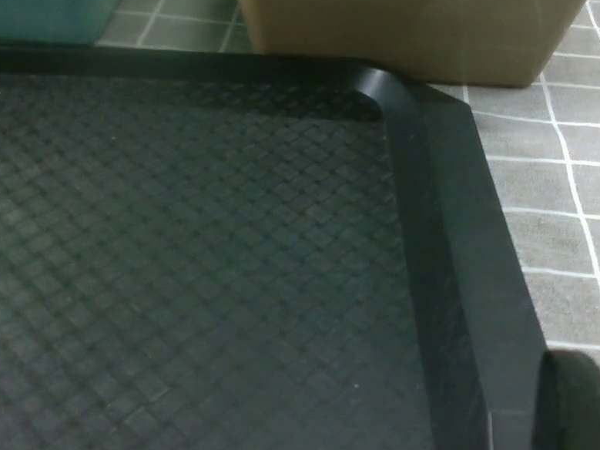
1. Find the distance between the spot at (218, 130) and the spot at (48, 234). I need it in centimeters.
Close to 9.5 centimeters.
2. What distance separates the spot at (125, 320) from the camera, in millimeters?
The camera is 266 millimeters from the spot at (125, 320).
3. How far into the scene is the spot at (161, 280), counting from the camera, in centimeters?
About 28.0 centimeters.
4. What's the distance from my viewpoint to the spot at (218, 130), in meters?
The spot at (218, 130) sits about 0.350 meters away.
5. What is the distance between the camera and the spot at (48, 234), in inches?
Maybe 11.7 inches.
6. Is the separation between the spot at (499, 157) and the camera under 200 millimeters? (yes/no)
no
